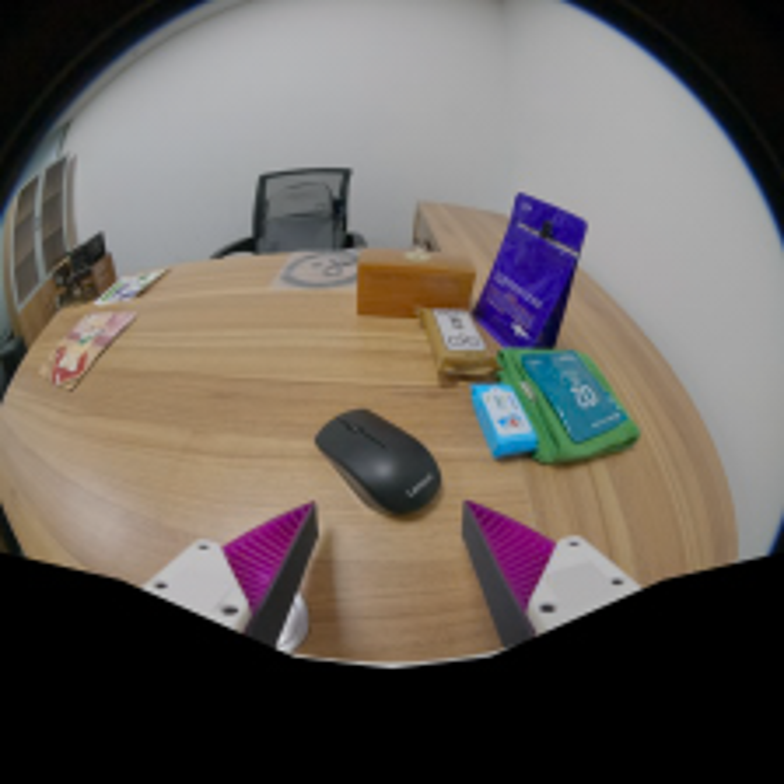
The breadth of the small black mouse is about 0.056 meters.
